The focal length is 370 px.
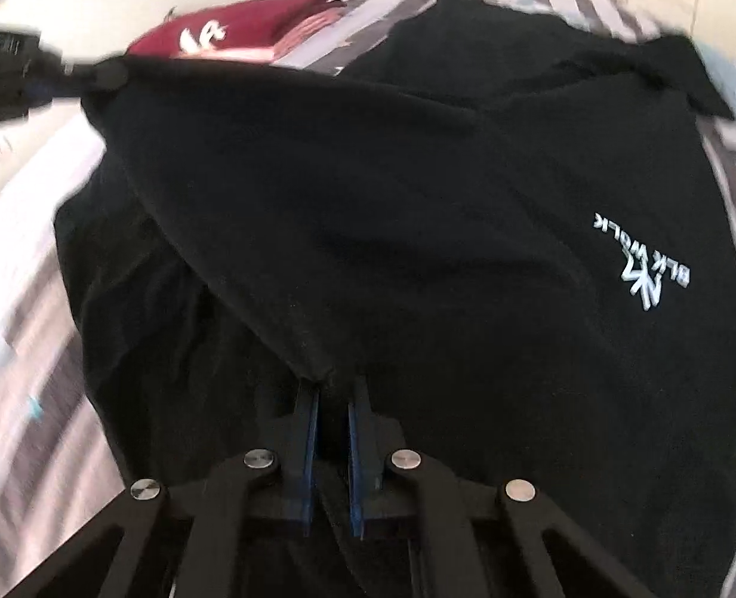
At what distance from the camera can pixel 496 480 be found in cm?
10.3

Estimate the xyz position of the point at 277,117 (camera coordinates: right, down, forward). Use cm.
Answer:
(-4.2, -8.7, 15.8)

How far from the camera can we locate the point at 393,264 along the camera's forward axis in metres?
0.14

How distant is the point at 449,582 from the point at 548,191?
0.17m

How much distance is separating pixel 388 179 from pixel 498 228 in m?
0.05

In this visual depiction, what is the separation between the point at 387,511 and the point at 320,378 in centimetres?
5.6

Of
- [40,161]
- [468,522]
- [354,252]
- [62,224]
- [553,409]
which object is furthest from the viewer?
[40,161]

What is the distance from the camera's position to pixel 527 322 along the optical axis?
0.413 ft

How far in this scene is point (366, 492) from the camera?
0.07m

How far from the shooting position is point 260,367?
0.14m

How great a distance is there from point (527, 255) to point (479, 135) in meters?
0.08

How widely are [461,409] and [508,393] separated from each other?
1.8cm

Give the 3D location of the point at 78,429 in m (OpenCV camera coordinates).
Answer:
(-0.140, 0.066, 0.132)

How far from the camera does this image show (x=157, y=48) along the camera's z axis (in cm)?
35.0

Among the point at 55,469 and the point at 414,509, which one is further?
the point at 55,469

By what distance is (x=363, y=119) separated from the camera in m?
0.17

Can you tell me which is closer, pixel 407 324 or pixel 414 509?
pixel 414 509

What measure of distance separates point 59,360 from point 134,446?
0.299ft

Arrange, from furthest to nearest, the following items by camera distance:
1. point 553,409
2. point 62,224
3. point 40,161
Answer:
point 40,161 > point 62,224 > point 553,409

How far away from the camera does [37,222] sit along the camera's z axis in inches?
9.17

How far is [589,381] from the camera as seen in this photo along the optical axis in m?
0.11

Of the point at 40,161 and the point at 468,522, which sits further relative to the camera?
the point at 40,161

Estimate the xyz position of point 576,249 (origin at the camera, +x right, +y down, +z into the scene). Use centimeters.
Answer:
(9.1, -2.1, 14.2)
